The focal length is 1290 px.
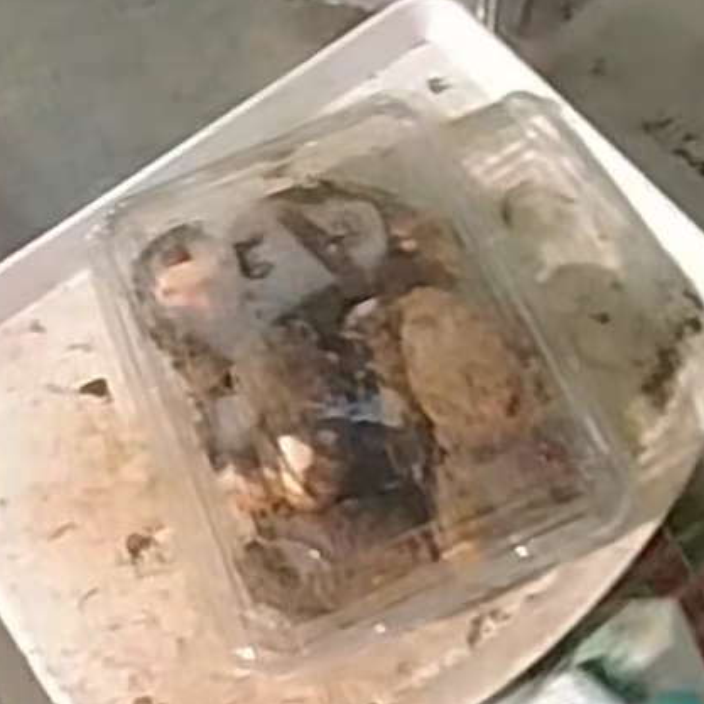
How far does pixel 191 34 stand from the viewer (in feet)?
2.208

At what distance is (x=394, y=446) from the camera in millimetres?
433

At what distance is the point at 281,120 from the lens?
1.691ft

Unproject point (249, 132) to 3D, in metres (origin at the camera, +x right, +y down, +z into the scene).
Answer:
(-0.041, -0.088, 0.510)

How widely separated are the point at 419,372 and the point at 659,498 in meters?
0.100

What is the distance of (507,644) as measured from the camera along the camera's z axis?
1.424 ft

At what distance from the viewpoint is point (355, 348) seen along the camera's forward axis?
0.438m

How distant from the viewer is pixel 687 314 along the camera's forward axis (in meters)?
0.480

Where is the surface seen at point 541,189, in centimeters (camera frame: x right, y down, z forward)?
(7.5, -6.4, 50.4)

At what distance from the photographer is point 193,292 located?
1.389ft

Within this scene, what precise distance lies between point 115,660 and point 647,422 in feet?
0.655

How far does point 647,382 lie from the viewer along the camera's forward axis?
471mm

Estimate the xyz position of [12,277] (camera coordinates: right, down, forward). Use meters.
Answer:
(-0.130, -0.029, 0.499)

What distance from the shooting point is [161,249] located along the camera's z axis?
16.87 inches
